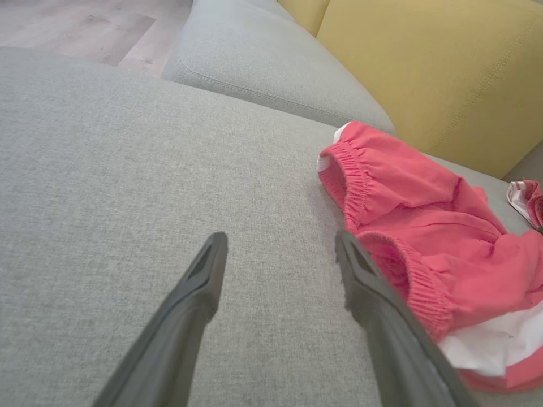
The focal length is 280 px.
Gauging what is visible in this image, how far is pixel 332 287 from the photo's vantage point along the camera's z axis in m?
0.183

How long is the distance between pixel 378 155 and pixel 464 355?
0.148 m

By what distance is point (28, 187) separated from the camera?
6.72 inches

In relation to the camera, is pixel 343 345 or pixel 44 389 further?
pixel 343 345

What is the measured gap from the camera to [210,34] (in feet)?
2.193

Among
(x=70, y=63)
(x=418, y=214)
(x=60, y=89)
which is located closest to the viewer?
(x=418, y=214)

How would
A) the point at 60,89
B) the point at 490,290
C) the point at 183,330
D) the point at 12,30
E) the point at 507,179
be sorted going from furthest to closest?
the point at 12,30, the point at 507,179, the point at 60,89, the point at 490,290, the point at 183,330

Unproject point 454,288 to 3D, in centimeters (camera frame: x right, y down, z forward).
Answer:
(11.6, 5.3, 16.7)

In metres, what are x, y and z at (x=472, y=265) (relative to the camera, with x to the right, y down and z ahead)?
(0.159, 0.050, 0.210)

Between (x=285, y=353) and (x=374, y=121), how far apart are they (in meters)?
0.617

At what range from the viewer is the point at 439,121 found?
64.0 centimetres

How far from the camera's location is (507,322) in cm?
20.1

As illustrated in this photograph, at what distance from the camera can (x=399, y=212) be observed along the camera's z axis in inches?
8.74

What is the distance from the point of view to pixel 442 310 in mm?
127

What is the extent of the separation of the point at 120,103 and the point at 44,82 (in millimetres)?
76

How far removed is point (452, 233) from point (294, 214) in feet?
0.459

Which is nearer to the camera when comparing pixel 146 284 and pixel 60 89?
pixel 146 284

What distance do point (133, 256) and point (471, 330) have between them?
0.227 meters

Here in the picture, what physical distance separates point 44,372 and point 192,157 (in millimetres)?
171

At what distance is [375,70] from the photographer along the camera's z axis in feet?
2.938

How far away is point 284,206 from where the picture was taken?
0.746 ft

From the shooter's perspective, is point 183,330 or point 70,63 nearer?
point 183,330

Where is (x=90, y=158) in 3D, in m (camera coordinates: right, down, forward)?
(-0.132, -0.033, 0.204)
